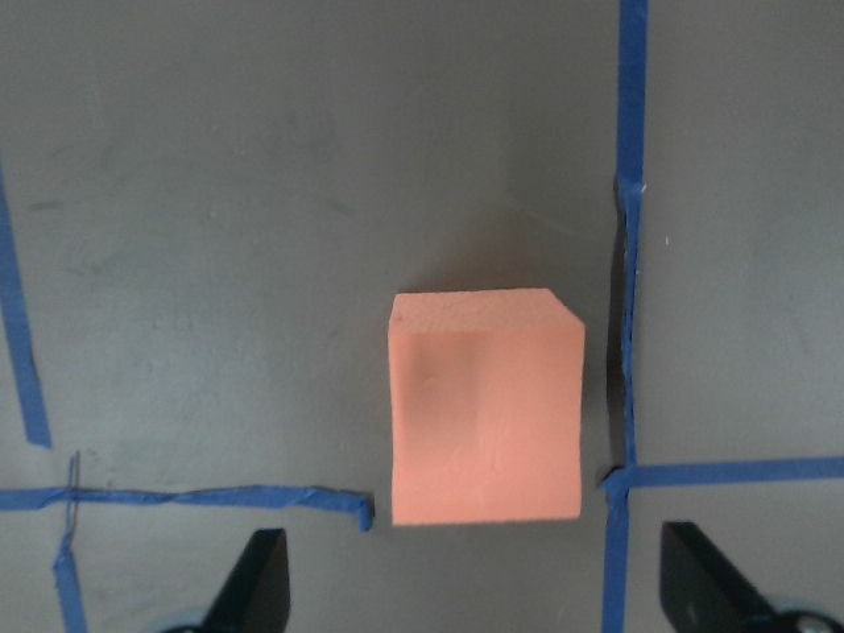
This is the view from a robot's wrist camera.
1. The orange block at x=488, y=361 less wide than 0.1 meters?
Yes
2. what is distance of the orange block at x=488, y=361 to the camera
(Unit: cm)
Around 17.9 centimeters
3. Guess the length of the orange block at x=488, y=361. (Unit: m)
Around 0.080 meters
